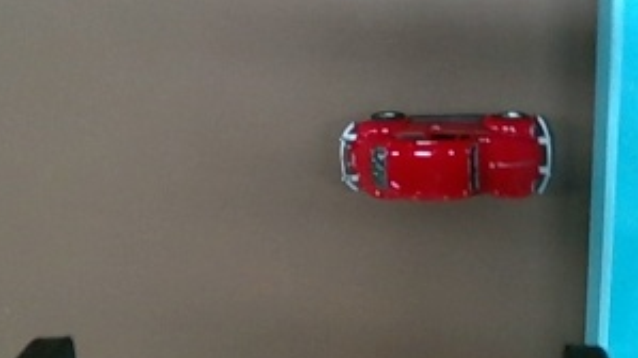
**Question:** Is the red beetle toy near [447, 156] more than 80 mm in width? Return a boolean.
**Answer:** False

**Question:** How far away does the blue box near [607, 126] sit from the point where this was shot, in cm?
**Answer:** 36.9

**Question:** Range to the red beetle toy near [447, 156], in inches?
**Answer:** 16.9

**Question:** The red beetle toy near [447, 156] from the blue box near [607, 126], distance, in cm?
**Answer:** 9.2

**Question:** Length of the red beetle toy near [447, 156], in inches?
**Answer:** 4.5

